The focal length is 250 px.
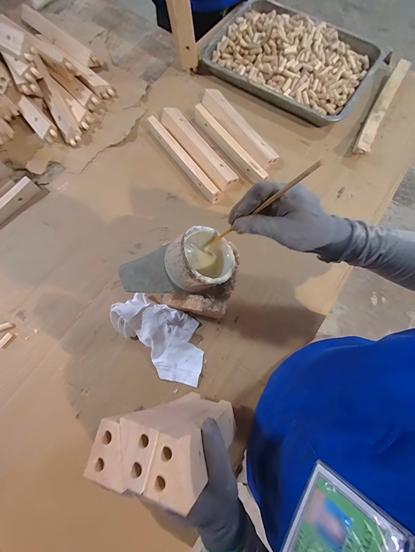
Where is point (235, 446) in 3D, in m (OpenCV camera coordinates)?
(0.050, 0.301, 0.434)

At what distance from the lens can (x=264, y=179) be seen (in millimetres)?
531

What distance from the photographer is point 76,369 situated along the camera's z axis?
45.8 centimetres

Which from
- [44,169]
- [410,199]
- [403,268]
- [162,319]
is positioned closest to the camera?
[403,268]

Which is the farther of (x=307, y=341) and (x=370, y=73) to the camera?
(x=370, y=73)

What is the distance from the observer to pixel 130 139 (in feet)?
1.940

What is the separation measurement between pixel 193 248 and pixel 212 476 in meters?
0.271

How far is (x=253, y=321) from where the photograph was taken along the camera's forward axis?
48.3cm

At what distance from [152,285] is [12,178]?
50.4cm

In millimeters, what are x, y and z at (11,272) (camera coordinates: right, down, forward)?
(-395, -6, 497)

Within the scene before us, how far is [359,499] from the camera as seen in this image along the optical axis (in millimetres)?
178

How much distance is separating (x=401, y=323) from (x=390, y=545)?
1.339m

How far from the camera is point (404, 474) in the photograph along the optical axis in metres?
0.174

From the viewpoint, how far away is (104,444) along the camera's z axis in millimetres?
192

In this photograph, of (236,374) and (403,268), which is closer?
(403,268)

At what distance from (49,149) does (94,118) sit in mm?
130

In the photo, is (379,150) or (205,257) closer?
(205,257)

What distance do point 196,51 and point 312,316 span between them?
0.687 m

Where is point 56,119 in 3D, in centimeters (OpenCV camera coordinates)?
(-35.4, -36.8, 57.6)

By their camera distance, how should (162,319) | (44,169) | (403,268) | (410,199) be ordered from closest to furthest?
(403,268) → (162,319) → (44,169) → (410,199)

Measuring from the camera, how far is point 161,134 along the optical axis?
0.569 m

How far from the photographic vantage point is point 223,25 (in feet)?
2.083

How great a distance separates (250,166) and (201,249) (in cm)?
27.6
